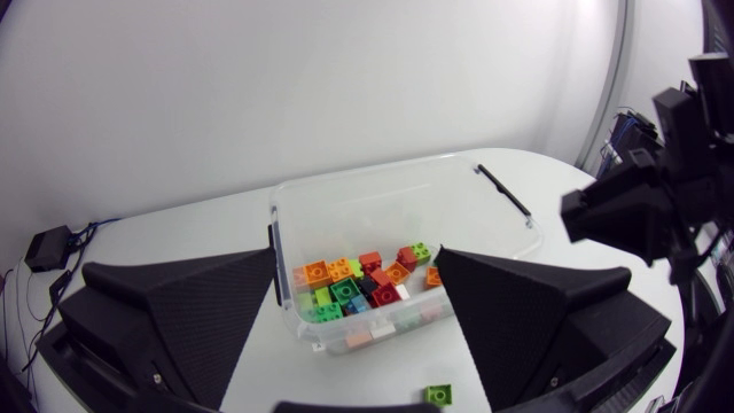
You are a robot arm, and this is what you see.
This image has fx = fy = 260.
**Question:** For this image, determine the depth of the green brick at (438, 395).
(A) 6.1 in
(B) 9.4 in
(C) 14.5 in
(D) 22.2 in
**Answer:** B

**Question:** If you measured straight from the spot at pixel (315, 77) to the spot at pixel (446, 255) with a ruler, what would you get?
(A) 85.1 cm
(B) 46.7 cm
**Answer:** B

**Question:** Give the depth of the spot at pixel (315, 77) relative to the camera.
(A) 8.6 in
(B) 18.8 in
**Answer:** B

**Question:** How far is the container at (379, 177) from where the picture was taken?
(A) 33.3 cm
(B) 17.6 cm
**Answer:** A

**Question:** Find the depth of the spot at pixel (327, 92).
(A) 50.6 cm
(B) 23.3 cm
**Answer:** A

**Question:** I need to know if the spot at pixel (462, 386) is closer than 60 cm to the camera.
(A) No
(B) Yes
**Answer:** B

